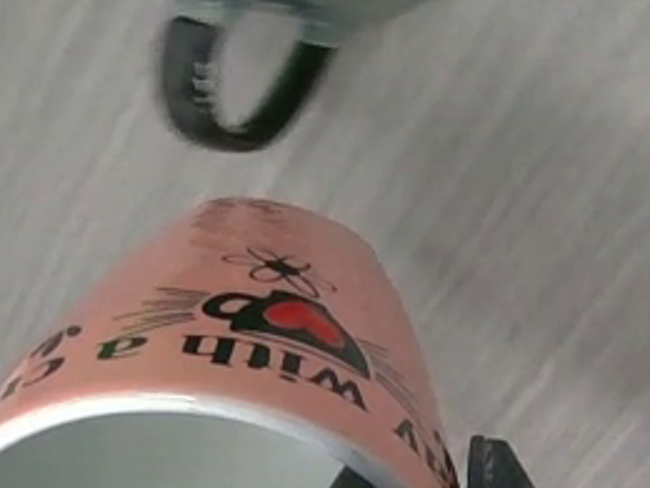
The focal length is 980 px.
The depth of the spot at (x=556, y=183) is 27.0 centimetres.
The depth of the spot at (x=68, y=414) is 10.6 centimetres.
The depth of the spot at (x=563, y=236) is 26.9 centimetres.
